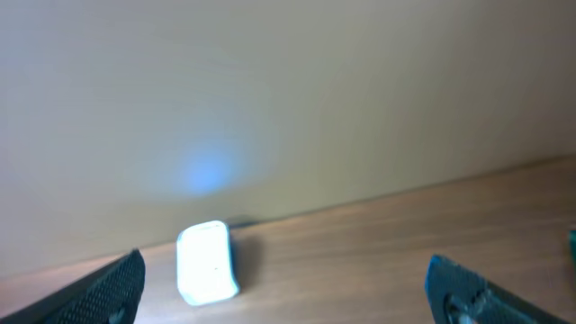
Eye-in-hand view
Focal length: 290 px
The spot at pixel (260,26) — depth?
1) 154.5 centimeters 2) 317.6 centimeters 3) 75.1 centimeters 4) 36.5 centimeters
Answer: 4)
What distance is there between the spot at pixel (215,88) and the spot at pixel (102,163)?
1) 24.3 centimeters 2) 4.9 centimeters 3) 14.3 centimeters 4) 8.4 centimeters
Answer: 1)
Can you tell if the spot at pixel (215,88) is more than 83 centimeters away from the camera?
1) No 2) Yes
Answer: 1)
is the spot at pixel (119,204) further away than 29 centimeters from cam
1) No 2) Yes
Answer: 2)
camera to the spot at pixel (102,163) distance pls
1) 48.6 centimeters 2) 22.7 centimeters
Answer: 1)
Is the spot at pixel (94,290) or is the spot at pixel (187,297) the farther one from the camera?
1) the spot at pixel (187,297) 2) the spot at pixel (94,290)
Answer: 1)
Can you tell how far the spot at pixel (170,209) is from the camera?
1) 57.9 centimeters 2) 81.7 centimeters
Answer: 1)
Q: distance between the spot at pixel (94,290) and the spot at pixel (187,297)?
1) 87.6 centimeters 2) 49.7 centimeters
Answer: 2)
